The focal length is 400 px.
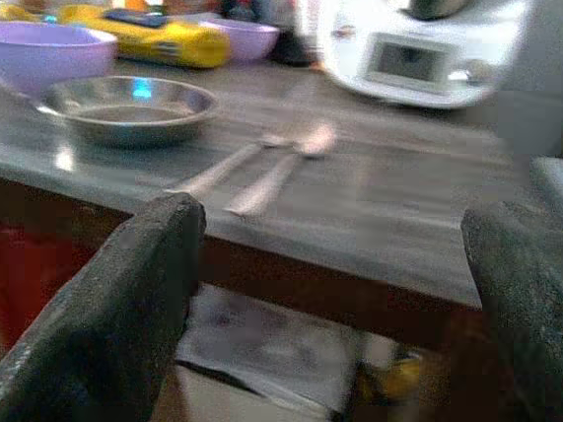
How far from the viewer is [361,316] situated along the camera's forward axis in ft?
0.958

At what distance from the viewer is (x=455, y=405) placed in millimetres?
322

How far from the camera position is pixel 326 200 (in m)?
0.328

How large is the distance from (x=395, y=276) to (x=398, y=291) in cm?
1.1

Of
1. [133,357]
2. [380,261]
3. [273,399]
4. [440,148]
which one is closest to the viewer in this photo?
[133,357]

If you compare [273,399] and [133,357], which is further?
[273,399]

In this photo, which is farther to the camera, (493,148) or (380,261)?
(493,148)

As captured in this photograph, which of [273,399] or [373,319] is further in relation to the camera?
[273,399]

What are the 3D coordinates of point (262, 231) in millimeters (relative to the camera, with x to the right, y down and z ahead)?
(-13, 14, 282)

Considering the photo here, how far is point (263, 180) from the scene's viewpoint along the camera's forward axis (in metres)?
0.342

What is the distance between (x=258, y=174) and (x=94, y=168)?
0.134 meters

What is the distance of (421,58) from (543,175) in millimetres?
240

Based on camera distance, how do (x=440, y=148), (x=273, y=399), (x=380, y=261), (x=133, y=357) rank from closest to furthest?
(x=133, y=357) < (x=380, y=261) < (x=440, y=148) < (x=273, y=399)

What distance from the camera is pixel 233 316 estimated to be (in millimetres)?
846

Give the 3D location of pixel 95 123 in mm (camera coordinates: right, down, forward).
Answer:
(-152, -71, 327)

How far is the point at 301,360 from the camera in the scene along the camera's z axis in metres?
0.768

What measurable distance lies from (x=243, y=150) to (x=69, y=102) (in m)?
0.176

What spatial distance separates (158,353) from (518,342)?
0.068 metres

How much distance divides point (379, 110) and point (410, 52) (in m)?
0.098

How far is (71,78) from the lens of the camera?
41.0cm

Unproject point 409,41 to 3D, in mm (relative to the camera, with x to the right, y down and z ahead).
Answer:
(197, -260, 598)

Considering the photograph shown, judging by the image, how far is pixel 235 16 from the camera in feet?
2.768

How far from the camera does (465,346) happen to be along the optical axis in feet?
0.922
